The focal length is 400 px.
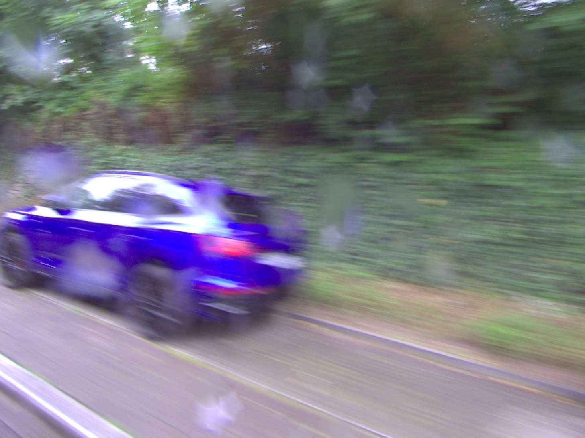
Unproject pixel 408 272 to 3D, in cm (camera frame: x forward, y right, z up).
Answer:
(594, 174, -79)

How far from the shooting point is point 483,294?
16.9ft

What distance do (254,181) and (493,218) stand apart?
13.5ft

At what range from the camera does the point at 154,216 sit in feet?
13.6

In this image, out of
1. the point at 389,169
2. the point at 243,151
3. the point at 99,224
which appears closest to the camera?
the point at 99,224

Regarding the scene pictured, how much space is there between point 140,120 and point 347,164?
210 inches

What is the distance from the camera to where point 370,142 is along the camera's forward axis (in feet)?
22.0

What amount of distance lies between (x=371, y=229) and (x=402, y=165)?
107cm

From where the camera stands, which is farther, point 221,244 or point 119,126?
point 119,126

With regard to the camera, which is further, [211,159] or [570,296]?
[211,159]

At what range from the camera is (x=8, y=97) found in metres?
13.3

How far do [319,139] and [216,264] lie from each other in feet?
14.2

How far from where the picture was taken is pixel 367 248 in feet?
20.7

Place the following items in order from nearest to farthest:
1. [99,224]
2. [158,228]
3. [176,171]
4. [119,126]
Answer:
[158,228], [99,224], [176,171], [119,126]

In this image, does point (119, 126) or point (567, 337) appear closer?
point (567, 337)

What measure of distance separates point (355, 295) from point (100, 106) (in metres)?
8.14

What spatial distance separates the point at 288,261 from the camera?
14.4ft

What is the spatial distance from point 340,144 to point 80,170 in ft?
24.2

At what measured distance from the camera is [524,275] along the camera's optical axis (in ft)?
16.9

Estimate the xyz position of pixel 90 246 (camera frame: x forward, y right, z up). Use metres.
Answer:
(4.47, -2.26, -0.30)

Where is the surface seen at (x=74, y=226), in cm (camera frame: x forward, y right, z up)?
(472, -257, -8)

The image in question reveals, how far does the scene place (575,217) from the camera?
478 centimetres

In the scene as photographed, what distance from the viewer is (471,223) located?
18.0 feet
